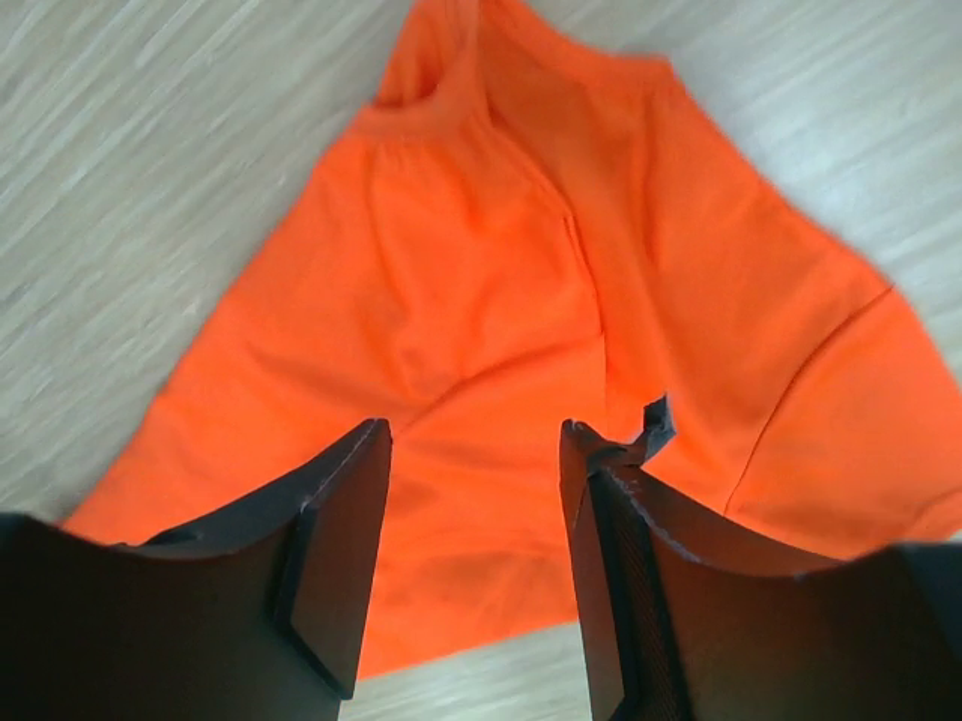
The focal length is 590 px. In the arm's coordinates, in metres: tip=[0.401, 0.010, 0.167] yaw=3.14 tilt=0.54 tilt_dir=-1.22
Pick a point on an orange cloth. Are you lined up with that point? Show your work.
Orange cloth: at (532, 244)
Going straight down, the gripper lands at: (540, 286)
Gap right in the image ≈ -0.004 m
Gap up in the image ≈ 0.021 m
Image right, in the arm's axes = (cos(yaw), sin(yaw)) = (cos(3.14), sin(3.14)) = (-1.000, 0.002)
Image up, in the arm's axes = (-sin(yaw), cos(yaw)) = (-0.002, -1.000)
Move = gap right · image right + gap up · image up = -0.004 · (-1.000, 0.002) + 0.021 · (-0.002, -1.000) = (0.004, -0.021) m
Target = tip + move = (0.401, 0.010) + (0.004, -0.021) = (0.405, -0.011) m
Distance to move = √(0.004² + (-0.021)²) = 0.021 m
Lined up (within 0.02 m)? 0.021 ≥ 0.02, so no
